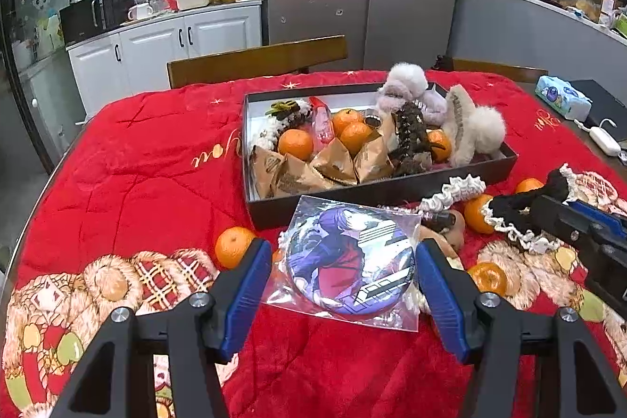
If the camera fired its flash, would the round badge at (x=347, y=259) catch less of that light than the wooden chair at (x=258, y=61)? No
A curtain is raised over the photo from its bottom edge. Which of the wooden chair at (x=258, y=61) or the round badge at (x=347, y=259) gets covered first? The round badge
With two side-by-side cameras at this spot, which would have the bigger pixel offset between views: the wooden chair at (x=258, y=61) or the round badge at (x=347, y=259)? The round badge
